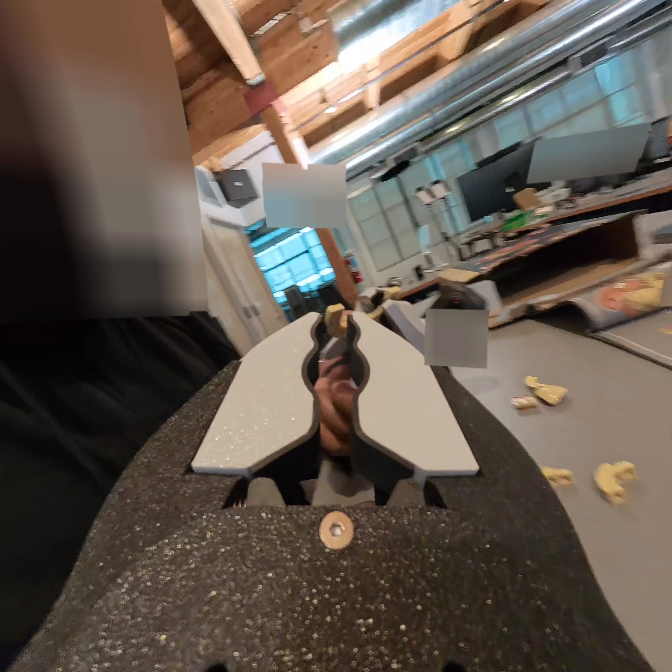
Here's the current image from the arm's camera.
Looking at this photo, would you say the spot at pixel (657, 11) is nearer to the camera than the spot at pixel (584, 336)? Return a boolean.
False
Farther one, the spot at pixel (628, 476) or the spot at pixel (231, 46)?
spot at pixel (231, 46)
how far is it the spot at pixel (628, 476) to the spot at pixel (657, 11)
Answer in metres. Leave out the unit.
8.1
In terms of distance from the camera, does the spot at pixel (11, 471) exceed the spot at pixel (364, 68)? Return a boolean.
False
